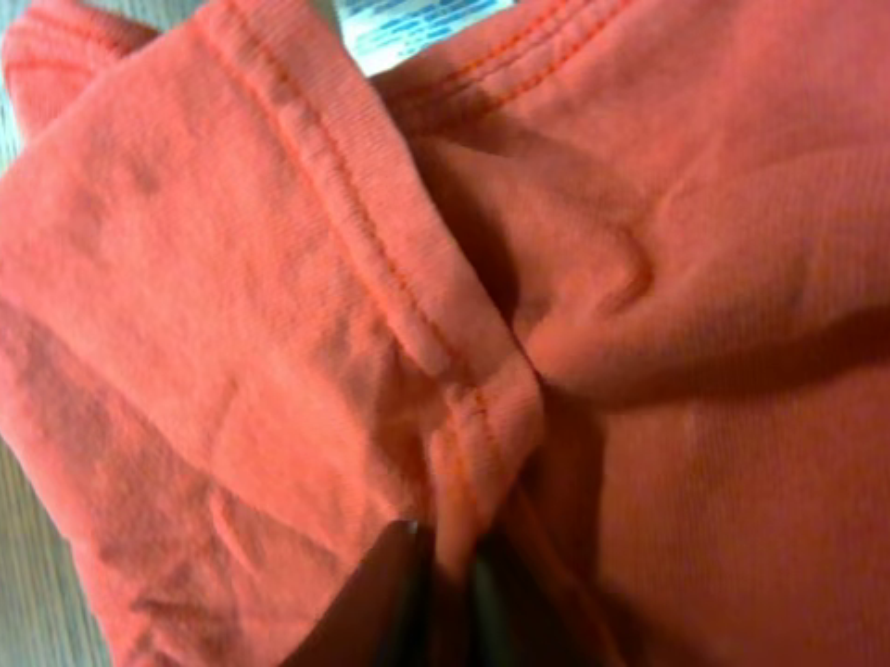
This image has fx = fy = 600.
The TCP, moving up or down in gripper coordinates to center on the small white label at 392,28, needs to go 7.6 centimeters up.
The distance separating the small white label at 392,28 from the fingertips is 9.3 centimeters.
